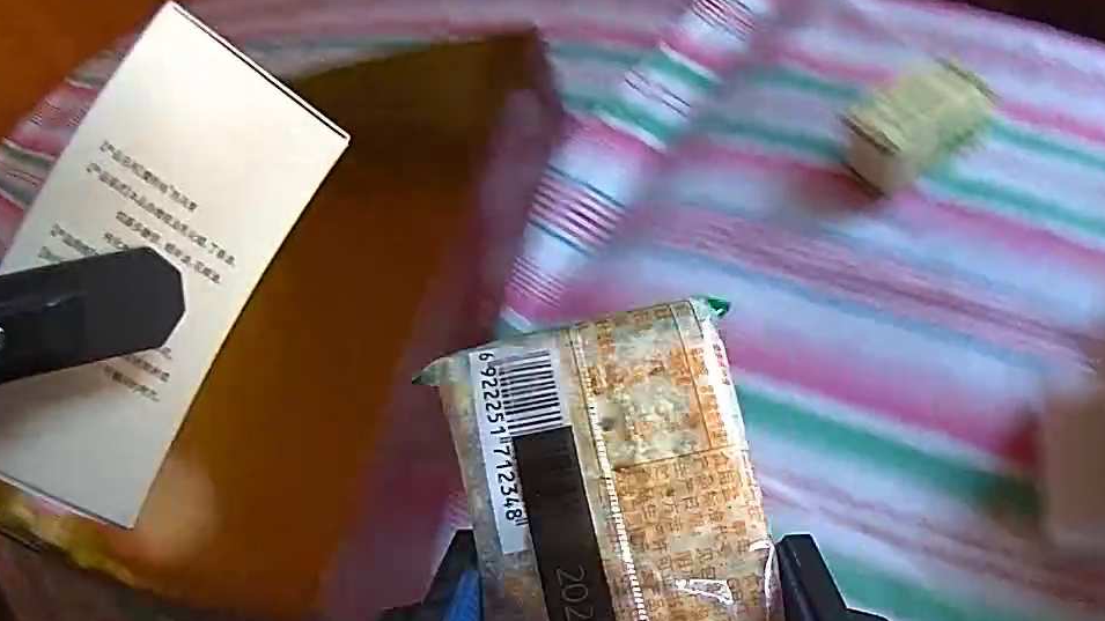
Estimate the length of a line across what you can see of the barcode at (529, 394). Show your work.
Physical size ≈ 1.3 cm
Endpoints: (523, 355), (536, 431)
Apparent size = sqrt((536 - 523)^2 + (431 - 355)^2) = 77 px
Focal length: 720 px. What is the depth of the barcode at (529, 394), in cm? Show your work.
Distance = focal length * physical size / apparent size = 720 * 1.3 / 77 = 12.2 cm
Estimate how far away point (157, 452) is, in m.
0.13
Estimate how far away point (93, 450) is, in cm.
11.6
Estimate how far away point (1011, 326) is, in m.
0.24
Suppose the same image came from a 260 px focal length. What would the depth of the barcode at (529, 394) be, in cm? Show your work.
Distance = focal length * physical size / apparent size = 260 * 1.3 / 77 = 4.4 cm
